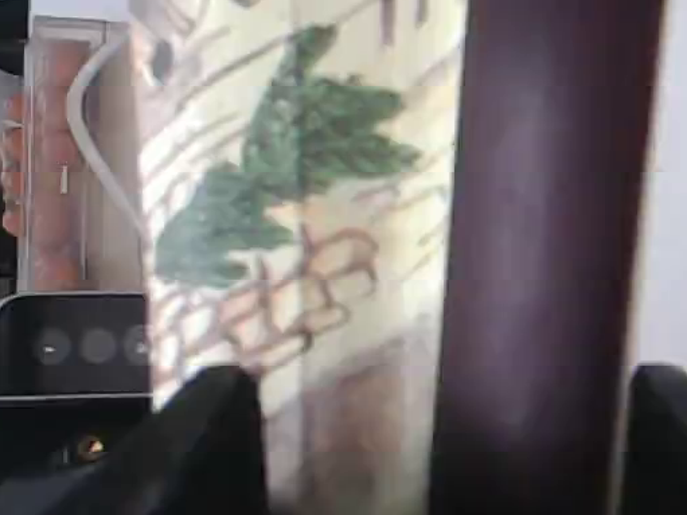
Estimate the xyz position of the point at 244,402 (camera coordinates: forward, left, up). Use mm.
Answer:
(110, 9, -13)

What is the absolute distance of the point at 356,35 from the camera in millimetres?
118

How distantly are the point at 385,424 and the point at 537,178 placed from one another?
0.03 meters

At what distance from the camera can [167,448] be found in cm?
9.9

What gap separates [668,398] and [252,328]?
43 mm

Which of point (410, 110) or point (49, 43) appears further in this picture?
point (49, 43)

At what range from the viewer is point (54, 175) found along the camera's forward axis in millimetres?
1281

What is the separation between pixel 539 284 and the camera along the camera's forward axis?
103 mm

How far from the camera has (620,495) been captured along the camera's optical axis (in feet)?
0.37

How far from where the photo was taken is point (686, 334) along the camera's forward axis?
0.953ft

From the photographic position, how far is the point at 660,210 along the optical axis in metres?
0.30

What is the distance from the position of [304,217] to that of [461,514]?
3.2 cm

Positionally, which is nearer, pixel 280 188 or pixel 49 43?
pixel 280 188

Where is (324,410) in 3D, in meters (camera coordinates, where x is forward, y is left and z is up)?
(0.122, 0.002, -0.015)

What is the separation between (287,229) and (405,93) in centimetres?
1.8

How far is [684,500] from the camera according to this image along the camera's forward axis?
0.307 ft

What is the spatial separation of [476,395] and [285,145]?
0.03 m

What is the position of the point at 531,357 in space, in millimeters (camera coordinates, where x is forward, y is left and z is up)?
(105, -16, -8)

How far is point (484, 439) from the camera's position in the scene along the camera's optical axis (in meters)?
0.11

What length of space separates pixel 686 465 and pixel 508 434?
0.02 m
